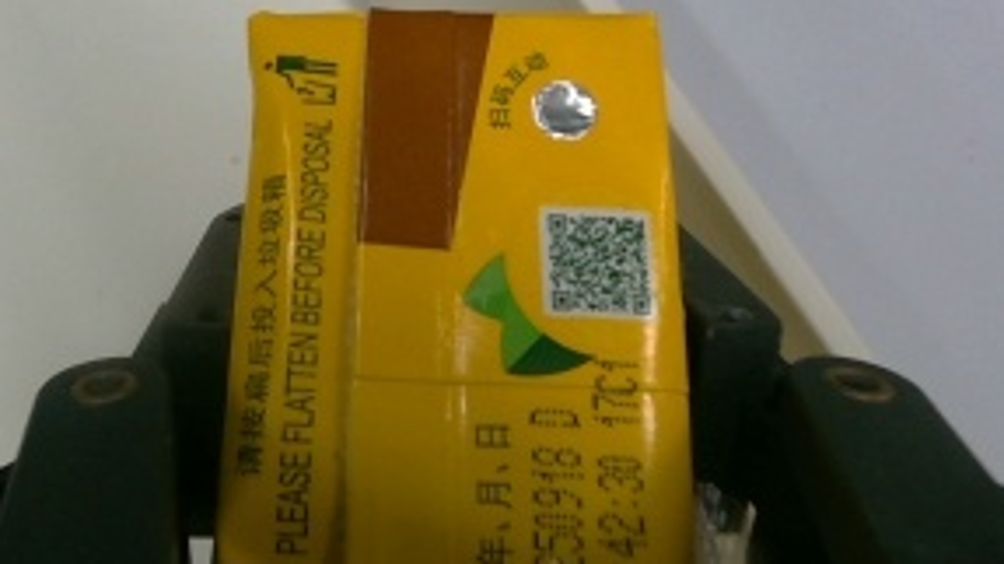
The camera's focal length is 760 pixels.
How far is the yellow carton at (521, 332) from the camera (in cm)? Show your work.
Real span ≈ 4.3 cm
Opposite edges: (239, 332), (680, 332)
Span in the image = 680 - 239 = 441 px
Distance from the camera = focal length * real span / span in the image = 760 * 4.3 / 441 = 7.4 cm
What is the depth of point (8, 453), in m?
0.19
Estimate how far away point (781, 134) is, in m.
0.19
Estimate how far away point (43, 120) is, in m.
0.20
